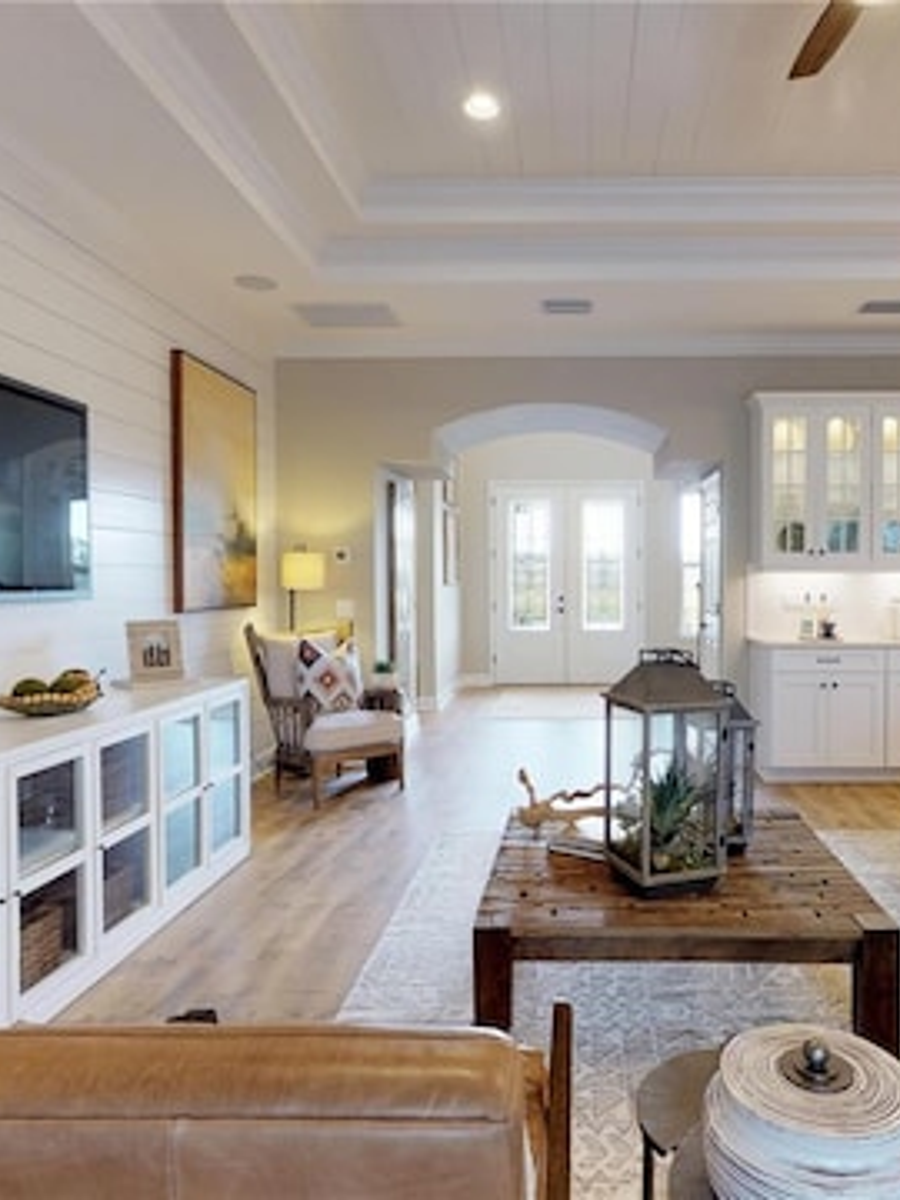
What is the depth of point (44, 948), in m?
2.682
